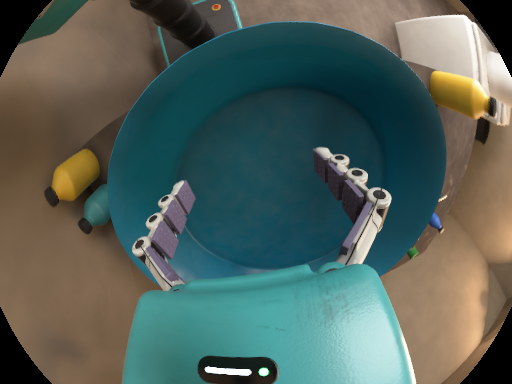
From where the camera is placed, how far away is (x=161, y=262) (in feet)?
0.238

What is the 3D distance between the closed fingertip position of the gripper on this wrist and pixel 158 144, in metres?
0.178

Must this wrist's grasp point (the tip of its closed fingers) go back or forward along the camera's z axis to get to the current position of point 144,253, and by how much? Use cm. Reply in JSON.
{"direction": "back", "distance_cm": 6.8}

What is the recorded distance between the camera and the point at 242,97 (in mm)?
276

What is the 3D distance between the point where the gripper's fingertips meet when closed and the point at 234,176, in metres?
0.227

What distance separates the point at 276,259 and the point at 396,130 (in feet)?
1.739

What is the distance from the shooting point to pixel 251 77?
8.07 inches

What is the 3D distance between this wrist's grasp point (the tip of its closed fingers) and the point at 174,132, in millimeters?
179

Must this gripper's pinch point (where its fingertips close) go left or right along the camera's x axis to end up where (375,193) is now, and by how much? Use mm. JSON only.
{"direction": "right", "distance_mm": 69}

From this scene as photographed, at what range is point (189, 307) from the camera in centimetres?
3.8

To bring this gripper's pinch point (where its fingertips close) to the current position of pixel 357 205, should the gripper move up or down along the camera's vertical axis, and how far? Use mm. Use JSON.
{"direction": "down", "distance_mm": 23}

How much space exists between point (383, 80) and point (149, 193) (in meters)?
0.440

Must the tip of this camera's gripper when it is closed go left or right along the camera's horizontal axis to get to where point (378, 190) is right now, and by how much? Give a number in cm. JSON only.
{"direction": "right", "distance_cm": 7.2}

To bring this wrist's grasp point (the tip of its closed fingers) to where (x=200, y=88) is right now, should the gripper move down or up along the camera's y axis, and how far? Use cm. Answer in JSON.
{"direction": "up", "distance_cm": 11.2}

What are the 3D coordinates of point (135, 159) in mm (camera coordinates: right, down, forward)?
(-169, -46, 193)

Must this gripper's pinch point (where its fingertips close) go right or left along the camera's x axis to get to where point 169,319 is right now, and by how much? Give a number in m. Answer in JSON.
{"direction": "left", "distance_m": 0.020}

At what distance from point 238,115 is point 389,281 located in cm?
254.7

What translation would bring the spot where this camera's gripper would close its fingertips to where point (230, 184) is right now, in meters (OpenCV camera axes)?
(-0.053, -0.002, 0.233)

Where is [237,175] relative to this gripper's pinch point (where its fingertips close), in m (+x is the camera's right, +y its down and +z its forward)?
(-0.036, -0.021, 0.221)

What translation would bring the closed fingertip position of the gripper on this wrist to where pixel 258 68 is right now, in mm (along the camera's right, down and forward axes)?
(9, -146, 31)
